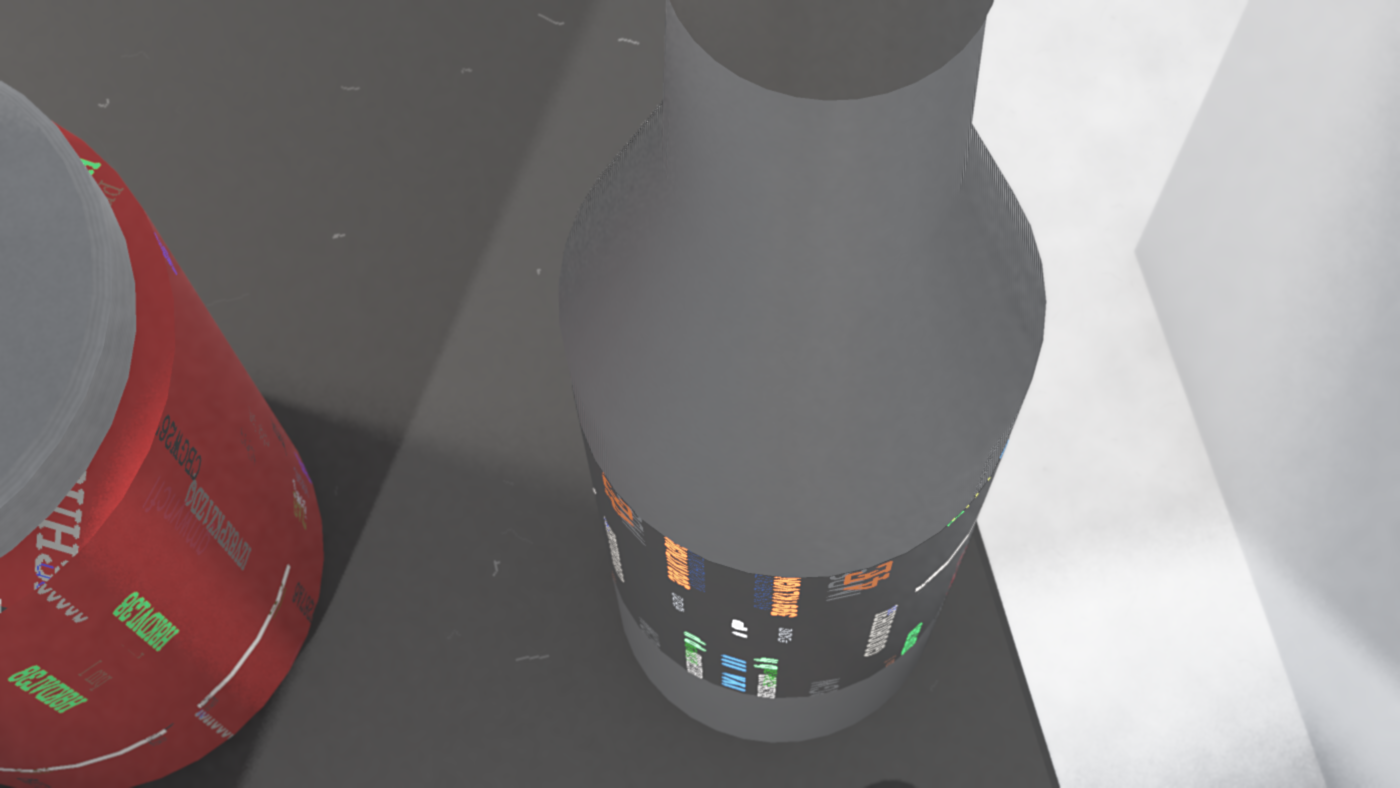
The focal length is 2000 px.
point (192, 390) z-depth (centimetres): 28
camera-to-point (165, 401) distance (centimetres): 27
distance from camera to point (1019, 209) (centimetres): 24
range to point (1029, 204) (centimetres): 130
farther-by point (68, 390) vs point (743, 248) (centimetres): 5
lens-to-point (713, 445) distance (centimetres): 23
